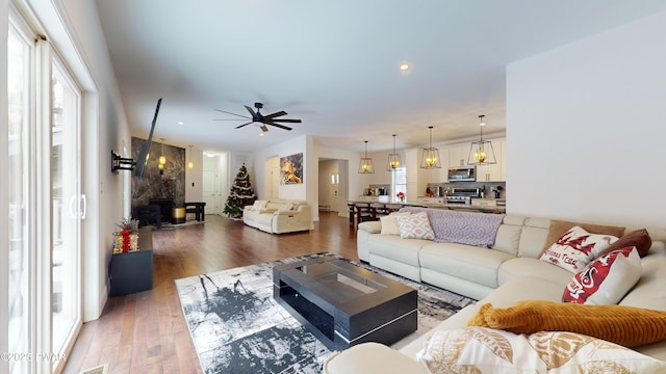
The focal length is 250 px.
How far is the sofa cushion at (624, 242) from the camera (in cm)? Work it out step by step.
Edge pixels: (602, 251), (648, 253)
Real size ≈ 31.0 cm
Apparent size = √((648 − 602)² + (253 − 251)²) = 46 px
Distance from the camera = focal length × real size ÷ apparent size = 250 × 31.0 ÷ 46 = 168.5 cm
